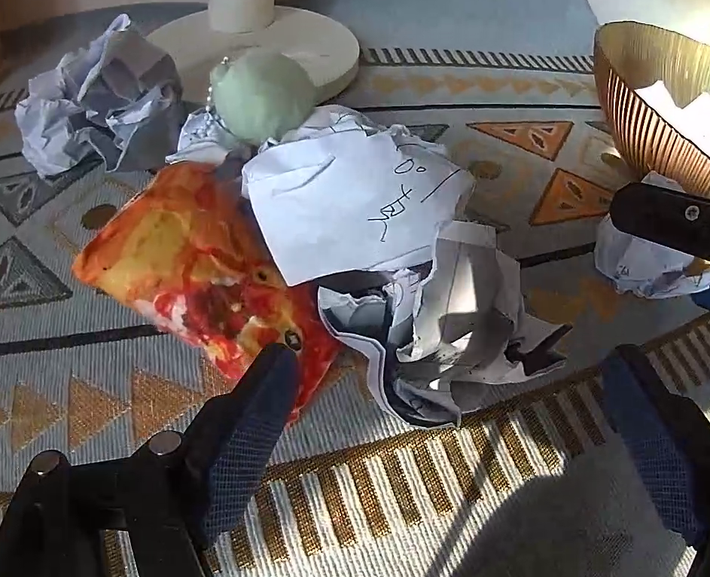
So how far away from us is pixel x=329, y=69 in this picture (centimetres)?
Approximately 25.5 cm.
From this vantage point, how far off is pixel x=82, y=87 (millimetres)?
Approximately 164 mm.
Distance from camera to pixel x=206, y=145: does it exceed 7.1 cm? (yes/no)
Yes.
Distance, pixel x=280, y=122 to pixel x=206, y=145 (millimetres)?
Approximately 30 mm.
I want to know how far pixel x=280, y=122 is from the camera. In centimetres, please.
Approximately 16.2 cm.
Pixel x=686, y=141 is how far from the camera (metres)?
Approximately 0.150 m.
